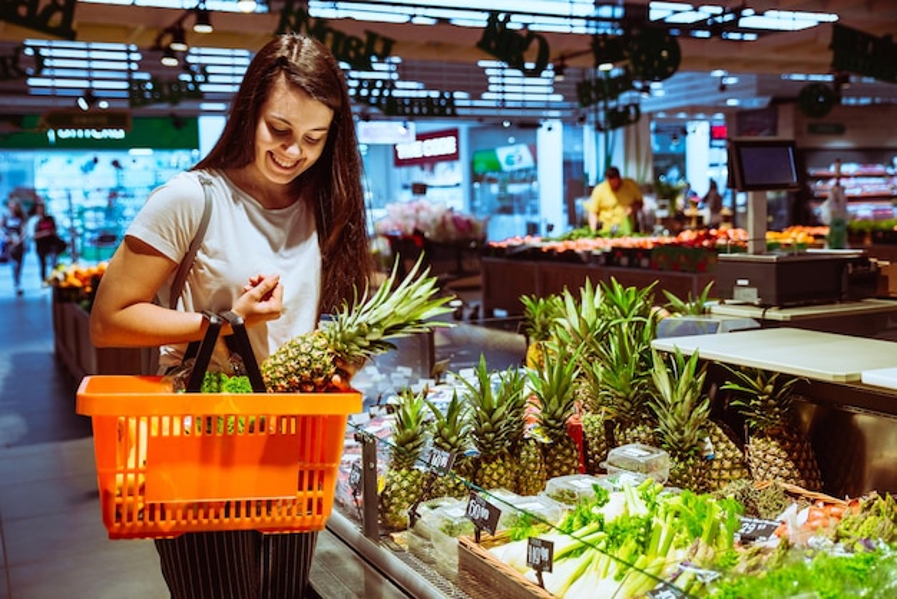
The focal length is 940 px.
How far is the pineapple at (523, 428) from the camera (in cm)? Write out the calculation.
Endpoints: (517, 368), (530, 495)
Actual size ≈ 39.2 cm
Apparent size = √((530 − 517)² + (495 − 368)²) = 128 px
Depth = focal length × actual size / apparent size = 940 × 39.2 / 128 = 287.9 cm
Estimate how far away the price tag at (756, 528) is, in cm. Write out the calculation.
Endpoints: (740, 521), (780, 525)
Actual size ≈ 9.4 cm
Apparent size = √((780 − 740)² + (525 − 521)²) = 40 px
Depth = focal length × actual size / apparent size = 940 × 9.4 / 40 = 220.9 cm
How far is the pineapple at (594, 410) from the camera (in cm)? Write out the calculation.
Endpoints: (587, 360), (598, 472)
Actual size ≈ 38.5 cm
Apparent size = √((598 − 587)² + (472 − 360)²) = 113 px
Depth = focal length × actual size / apparent size = 940 × 38.5 / 113 = 320.3 cm
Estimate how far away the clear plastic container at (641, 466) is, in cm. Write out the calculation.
Endpoints: (606, 456), (671, 467)
Actual size ≈ 19.8 cm
Apparent size = √((671 − 606)² + (467 − 456)²) = 66 px
Depth = focal length × actual size / apparent size = 940 × 19.8 / 66 = 282.0 cm
